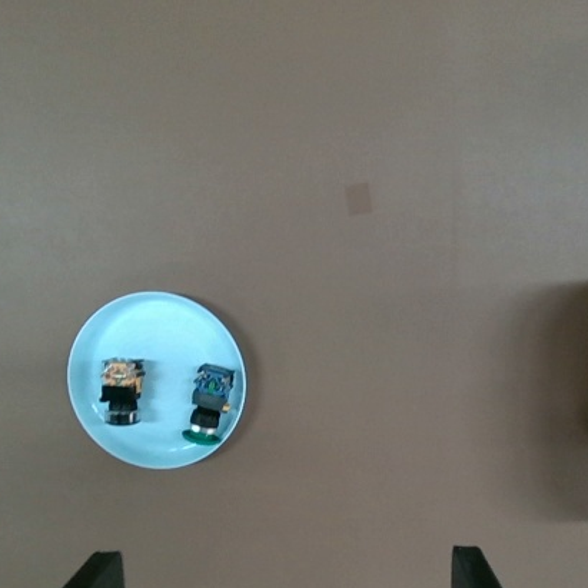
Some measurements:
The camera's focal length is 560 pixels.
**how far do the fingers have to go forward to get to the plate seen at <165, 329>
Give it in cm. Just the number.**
41

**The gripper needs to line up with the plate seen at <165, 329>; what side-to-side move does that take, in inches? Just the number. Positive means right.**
-6

